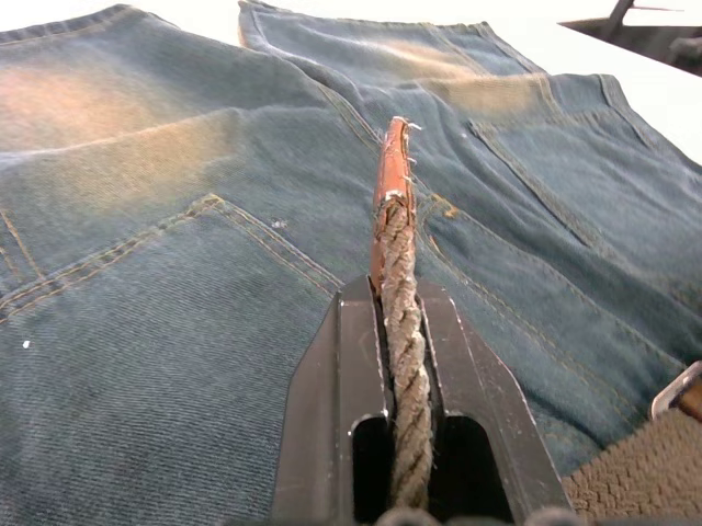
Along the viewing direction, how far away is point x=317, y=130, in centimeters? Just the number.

25.2

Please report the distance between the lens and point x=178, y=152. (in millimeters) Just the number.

227

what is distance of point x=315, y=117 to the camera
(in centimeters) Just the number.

25.7

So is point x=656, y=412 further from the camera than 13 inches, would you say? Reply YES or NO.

NO.

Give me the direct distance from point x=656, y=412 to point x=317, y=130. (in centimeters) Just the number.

20.8

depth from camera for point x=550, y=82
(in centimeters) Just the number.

36.2

